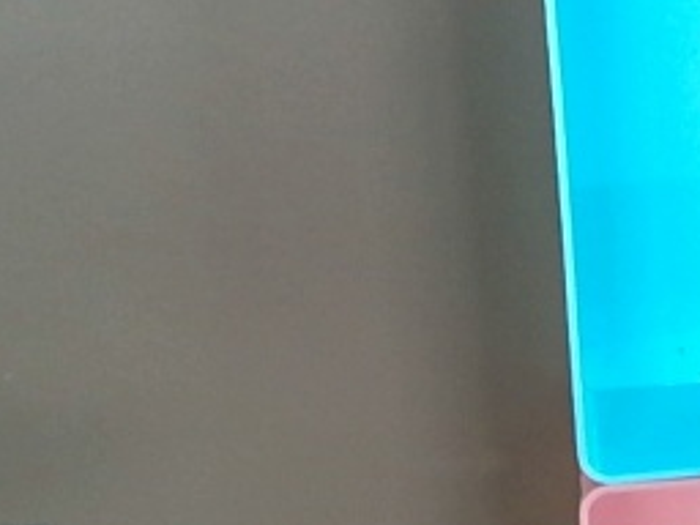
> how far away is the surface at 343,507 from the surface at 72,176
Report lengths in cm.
24.0 centimetres
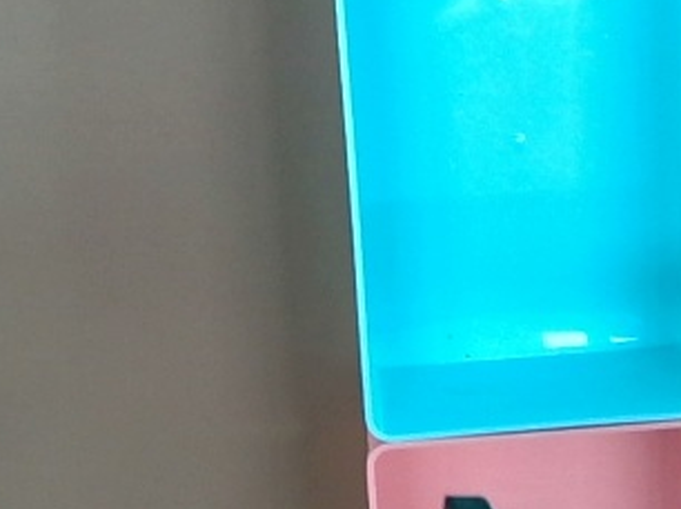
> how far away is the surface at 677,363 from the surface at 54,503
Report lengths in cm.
43.7 centimetres
